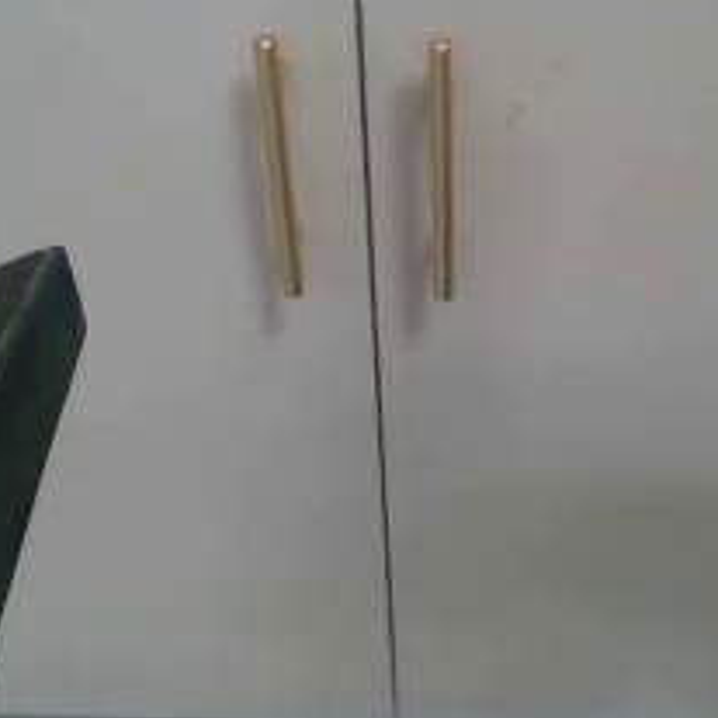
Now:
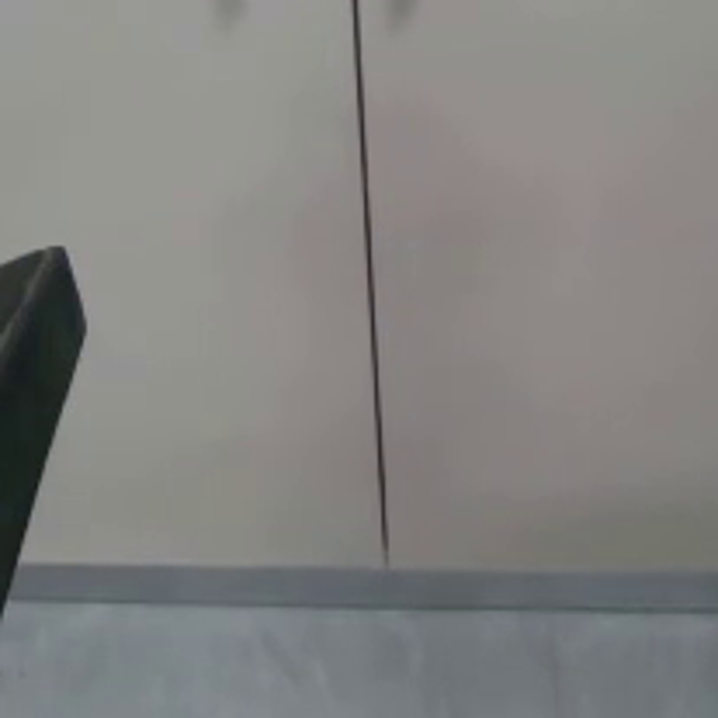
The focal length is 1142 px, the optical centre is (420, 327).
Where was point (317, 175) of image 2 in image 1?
[340, 439]
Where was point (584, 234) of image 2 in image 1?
[566, 482]
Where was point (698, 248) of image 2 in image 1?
[663, 492]
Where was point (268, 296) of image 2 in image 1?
[297, 524]
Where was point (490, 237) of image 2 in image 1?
[486, 484]
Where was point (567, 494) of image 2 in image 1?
[552, 668]
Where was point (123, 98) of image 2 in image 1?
[178, 385]
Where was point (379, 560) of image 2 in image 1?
[389, 714]
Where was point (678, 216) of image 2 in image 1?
[645, 470]
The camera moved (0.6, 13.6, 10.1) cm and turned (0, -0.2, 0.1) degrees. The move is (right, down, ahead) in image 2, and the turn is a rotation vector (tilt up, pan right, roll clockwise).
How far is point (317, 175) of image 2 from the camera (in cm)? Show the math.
Match in image 1: (340, 439)
Lens distortion: small
Corrected for the turn = (340, 439) rotated by (0, 0.2, -0.1) degrees = (344, 439)
Shift in y = 439 - 175 = 264 px
Pixels from centre = 439 - 327 = 112 px
Depth = (focal length * move down - pixels from centre * move ahead) / shift = (1142 * 13.6 - 112 * 10.1) / 264 = (15531.2 - 1131.2) / 264 = 14400 / 264 = 54.5 cm
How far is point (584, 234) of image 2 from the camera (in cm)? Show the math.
Match in image 1: (566, 482)
Lens distortion: small
Corrected for the turn = (566, 482) rotated by (0, 0.2, -0.1) degrees = (570, 482)
Shift in y = 482 - 234 = 248 px
Pixels from centre = 482 - 327 = 155 px
Depth = (focal length * move down - pixels from centre * move ahead) / shift = (1142 * 13.6 - 155 * 10.1) / 248 = (15531.2 - 1565.5) / 248 = 13965.7 / 248 = 56.3 cm
